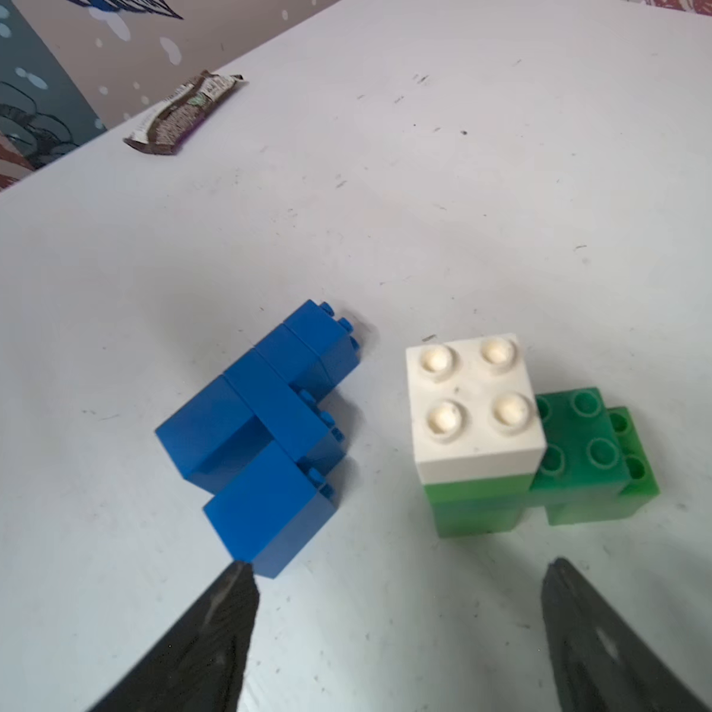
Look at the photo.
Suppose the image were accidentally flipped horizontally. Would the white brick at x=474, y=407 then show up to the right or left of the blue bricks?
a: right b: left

b: left

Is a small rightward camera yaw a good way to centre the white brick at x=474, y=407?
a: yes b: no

a: yes

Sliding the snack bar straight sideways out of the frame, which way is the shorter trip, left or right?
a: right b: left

b: left

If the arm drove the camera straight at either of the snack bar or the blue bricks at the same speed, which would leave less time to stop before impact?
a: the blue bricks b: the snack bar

a: the blue bricks

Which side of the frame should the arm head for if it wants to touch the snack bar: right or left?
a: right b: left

b: left

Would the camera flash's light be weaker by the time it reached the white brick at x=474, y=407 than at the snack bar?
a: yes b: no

b: no

